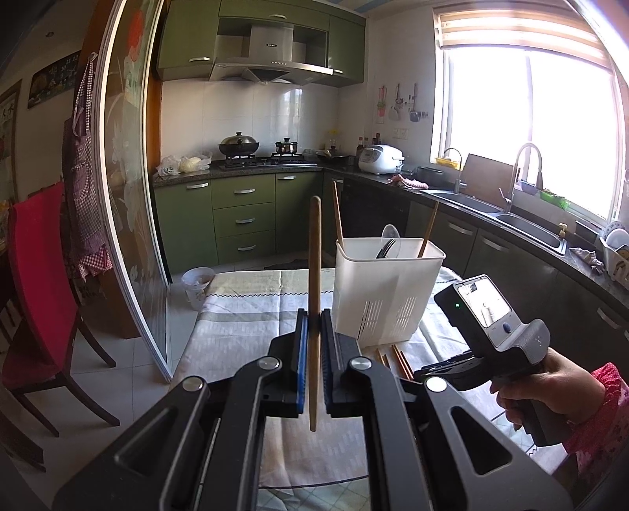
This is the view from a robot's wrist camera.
[request] So how far away from us is the white utensil caddy located at (387,291) in this picture (metres)?
[reply] ~0.3 metres.
[request] Camera distance of the spot at pixel (272,160) (metres)?
[reply] ~1.9 metres.
[request] Work out which of the clothed table located at (236,326) and the spot at pixel (376,171) is closer to the camera.
[reply] The clothed table located at (236,326).
[request] The spot at pixel (412,168) is how far from the camera (metres)?
[reply] ~1.5 metres.
[request] How far from the camera would you say the spot at pixel (163,147) is (metres)?
[reply] ~1.6 metres.
[request] How much distance lies between the white utensil caddy located at (387,291) and the spot at pixel (145,373), point to point (metres)?
[reply] ~1.3 metres.
[request] please estimate depth for the spot at pixel (294,118)
Give it in metres.
[reply] ~2.1 metres.
[request] How far is it from the spot at pixel (412,168) over to the clothed table located at (236,326) (metres)?
[reply] ~1.6 metres.
